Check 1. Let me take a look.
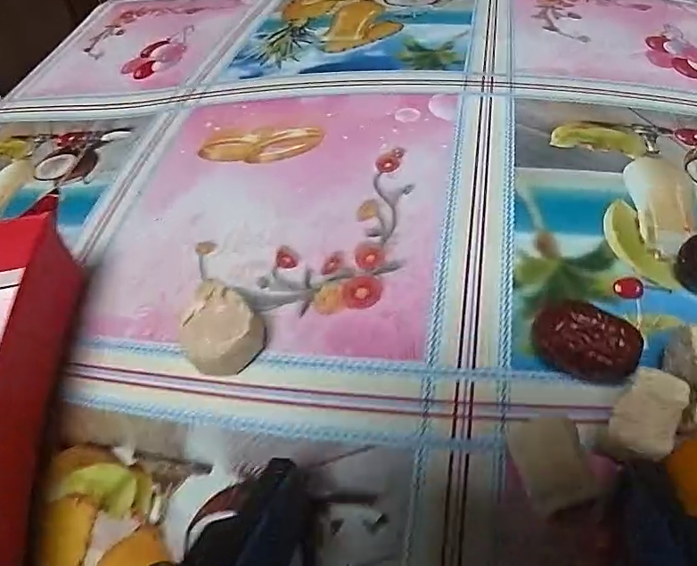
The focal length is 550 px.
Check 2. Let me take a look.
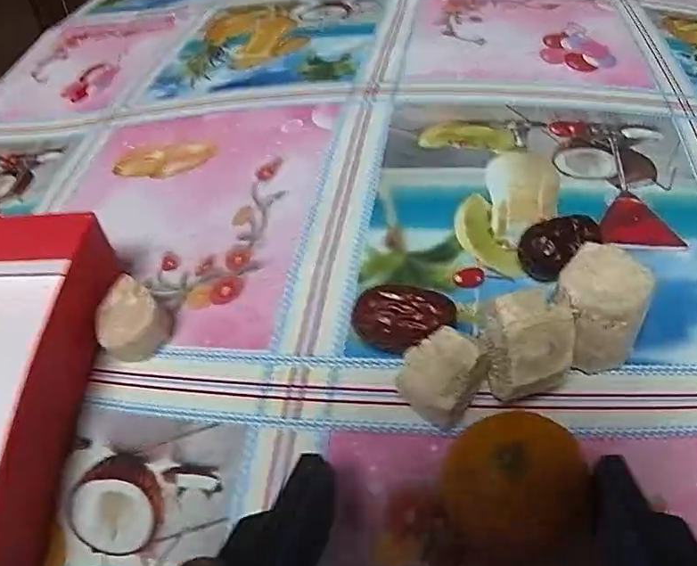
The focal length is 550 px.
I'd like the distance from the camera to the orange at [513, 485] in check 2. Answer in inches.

3.8 inches

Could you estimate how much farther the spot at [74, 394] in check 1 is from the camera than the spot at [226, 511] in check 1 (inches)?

1.2 inches

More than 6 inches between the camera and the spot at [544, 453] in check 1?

no

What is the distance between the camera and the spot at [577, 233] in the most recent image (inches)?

5.9 inches

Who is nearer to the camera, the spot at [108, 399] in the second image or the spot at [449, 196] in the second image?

the spot at [108, 399] in the second image

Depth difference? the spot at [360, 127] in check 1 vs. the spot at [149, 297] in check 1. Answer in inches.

1.5 inches

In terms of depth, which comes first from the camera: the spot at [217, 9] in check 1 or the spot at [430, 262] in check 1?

the spot at [430, 262] in check 1

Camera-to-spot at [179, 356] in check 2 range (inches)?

6.4 inches

